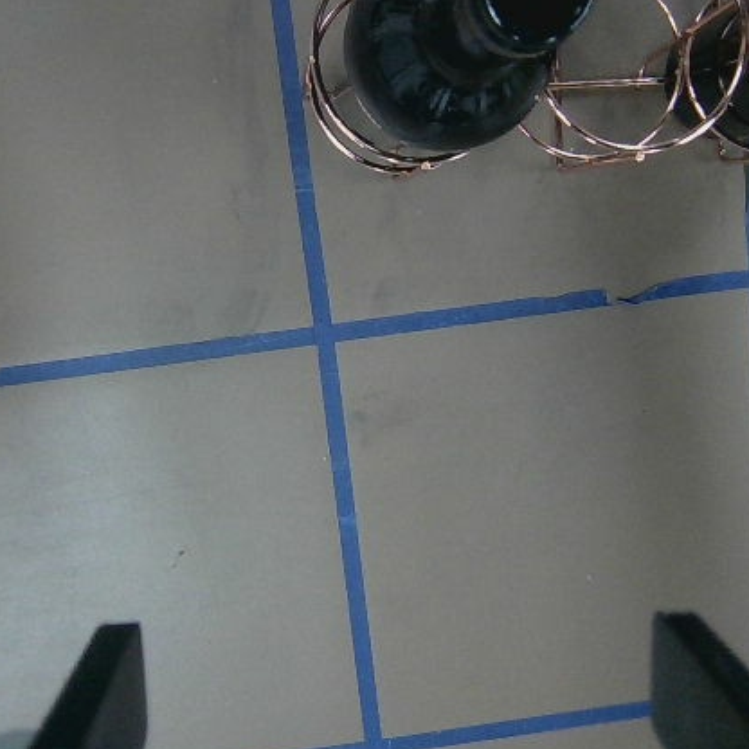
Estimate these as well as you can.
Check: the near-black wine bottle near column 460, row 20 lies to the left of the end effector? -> No
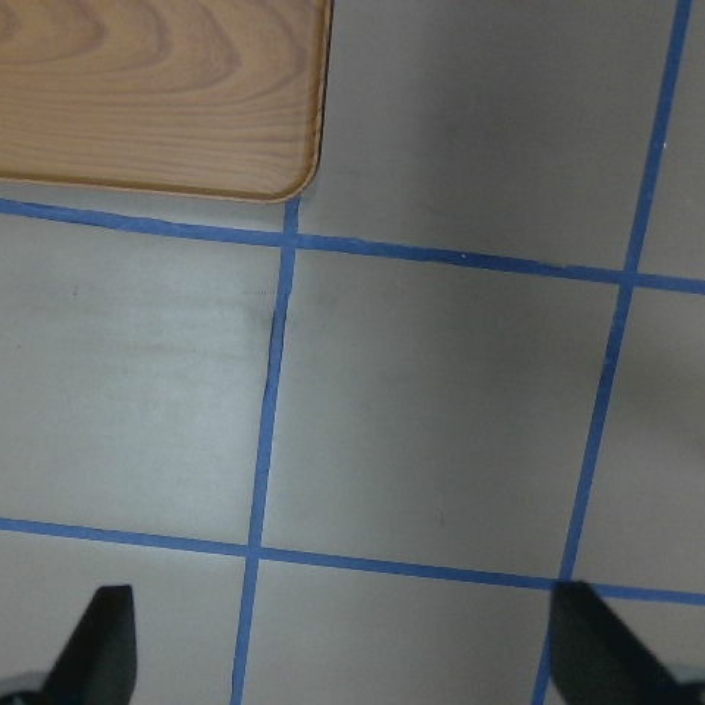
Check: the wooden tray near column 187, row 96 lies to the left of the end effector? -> Yes
